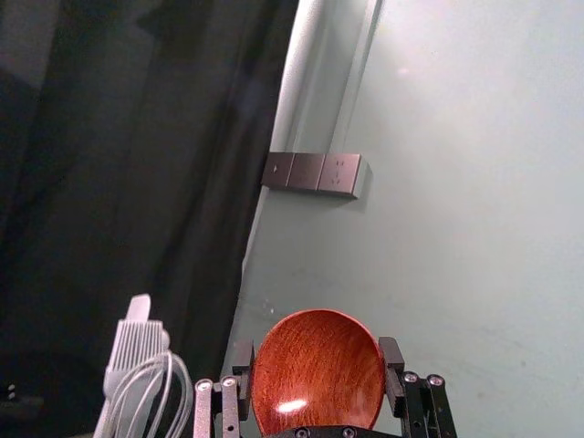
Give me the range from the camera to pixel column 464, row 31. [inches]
approximately 27.2 inches
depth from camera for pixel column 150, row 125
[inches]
approximately 29.4 inches
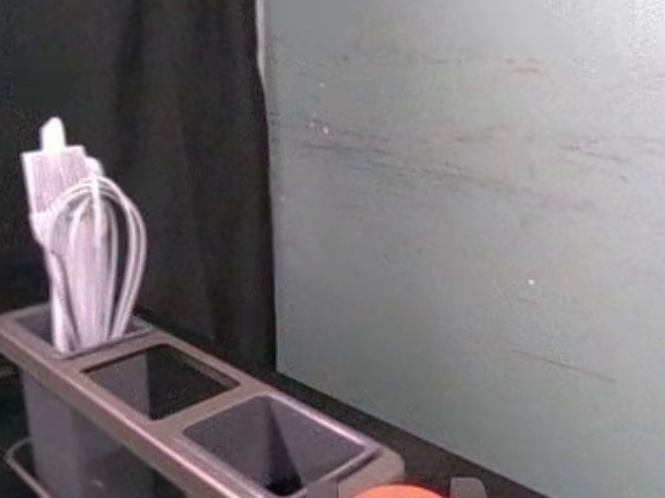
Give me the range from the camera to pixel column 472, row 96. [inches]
approximately 30.5 inches
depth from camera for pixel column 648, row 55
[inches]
approximately 25.0 inches
